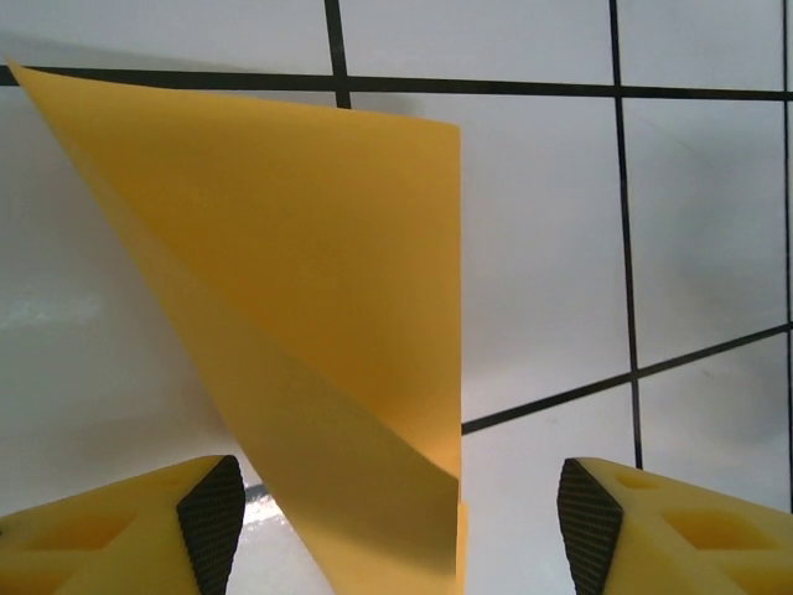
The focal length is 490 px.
The left/right gap between the gripper fingers and the paper plane located at column 335, row 310 measures 0.017m left.
The fingertips would draw even with the paper plane located at column 335, row 310 after a forward move of 0.041m.
Seen from the wrist camera, the paper plane located at column 335, row 310 sits off the gripper axis vertically, at 0.015m up.
